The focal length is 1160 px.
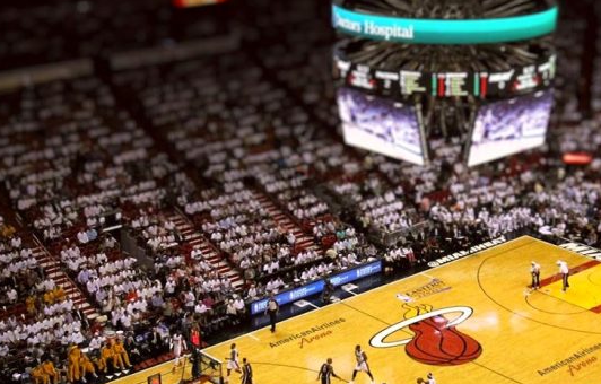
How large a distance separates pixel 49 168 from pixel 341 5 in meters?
12.5

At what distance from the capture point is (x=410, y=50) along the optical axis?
41.3 meters

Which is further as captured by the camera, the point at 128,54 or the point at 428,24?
the point at 128,54

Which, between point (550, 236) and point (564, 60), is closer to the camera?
point (550, 236)

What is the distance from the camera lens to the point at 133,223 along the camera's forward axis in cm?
4033

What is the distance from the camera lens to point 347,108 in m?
42.5

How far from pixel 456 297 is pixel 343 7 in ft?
36.7

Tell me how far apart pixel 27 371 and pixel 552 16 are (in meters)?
20.8

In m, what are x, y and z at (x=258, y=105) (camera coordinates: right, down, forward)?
(-1.83, -3.75, 50.81)

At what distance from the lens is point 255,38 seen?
56.9 meters

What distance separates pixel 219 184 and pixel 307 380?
1333 cm

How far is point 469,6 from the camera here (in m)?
40.0

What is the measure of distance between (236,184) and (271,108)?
7887mm

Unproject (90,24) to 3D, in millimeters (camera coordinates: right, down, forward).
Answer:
(-9645, -7733, 54480)

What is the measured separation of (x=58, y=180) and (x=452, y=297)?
1543cm

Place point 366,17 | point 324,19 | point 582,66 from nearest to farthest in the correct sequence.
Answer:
point 366,17 → point 582,66 → point 324,19

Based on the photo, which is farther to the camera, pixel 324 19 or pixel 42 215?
pixel 324 19

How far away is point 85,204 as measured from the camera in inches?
1626

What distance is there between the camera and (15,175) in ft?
141

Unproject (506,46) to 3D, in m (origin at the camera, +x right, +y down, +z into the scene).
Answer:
(7.30, -5.15, 40.91)

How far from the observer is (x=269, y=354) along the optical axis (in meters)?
33.6

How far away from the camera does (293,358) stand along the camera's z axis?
3324 centimetres

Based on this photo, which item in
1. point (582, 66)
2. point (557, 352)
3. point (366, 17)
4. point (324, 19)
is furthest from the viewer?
point (324, 19)
